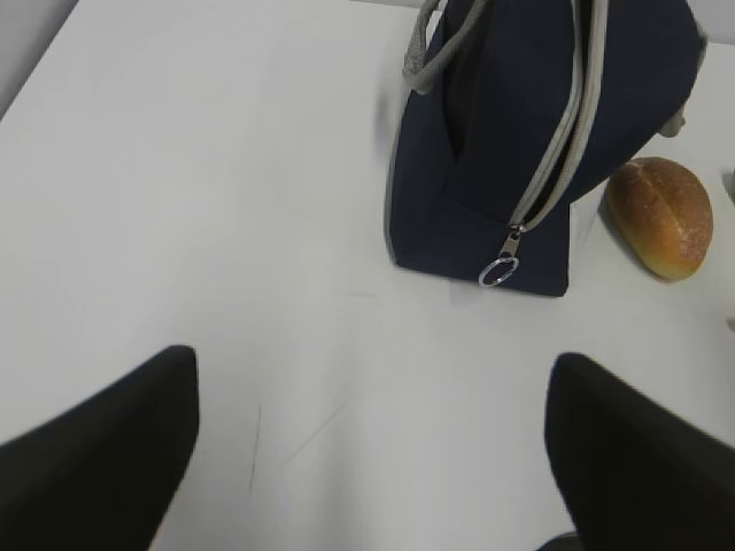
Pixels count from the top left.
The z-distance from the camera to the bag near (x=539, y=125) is 30 centimeters.
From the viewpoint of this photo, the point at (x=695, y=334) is 42 centimeters away.
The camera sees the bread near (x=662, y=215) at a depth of 44 centimeters.
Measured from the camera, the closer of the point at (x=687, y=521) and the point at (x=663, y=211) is the point at (x=687, y=521).
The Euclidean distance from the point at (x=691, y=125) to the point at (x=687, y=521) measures 60 centimeters.
